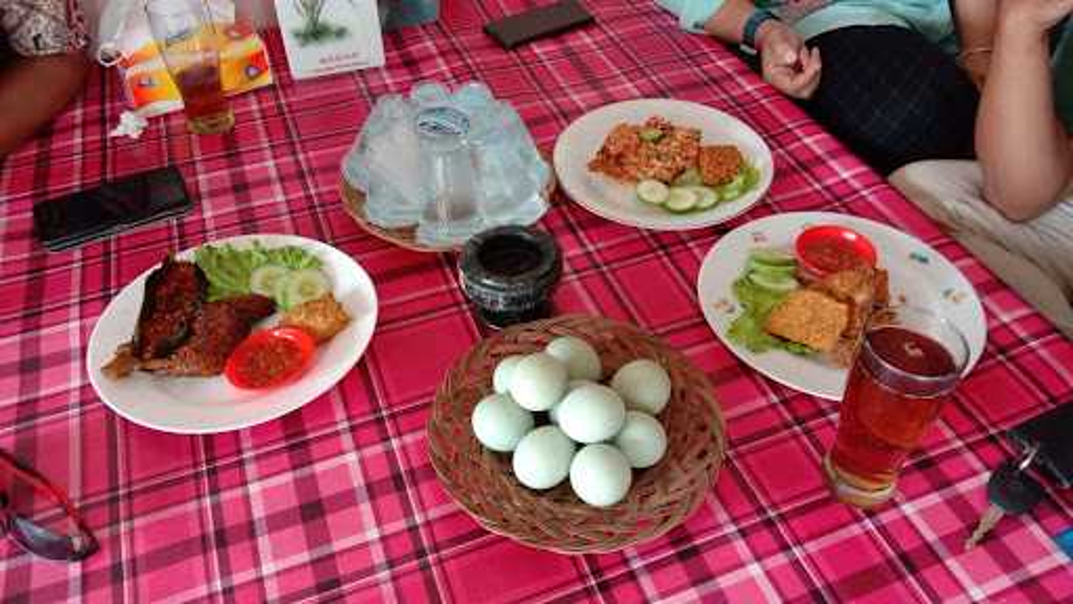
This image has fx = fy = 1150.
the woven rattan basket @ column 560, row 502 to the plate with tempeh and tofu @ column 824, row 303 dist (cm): 27.6
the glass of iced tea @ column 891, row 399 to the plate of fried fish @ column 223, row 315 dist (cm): 50.5
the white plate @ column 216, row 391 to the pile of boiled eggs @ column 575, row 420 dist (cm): 29.4
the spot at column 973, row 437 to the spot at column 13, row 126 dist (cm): 93.0
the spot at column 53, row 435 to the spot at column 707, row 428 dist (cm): 48.4
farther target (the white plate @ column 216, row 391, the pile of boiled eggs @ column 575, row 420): white plate
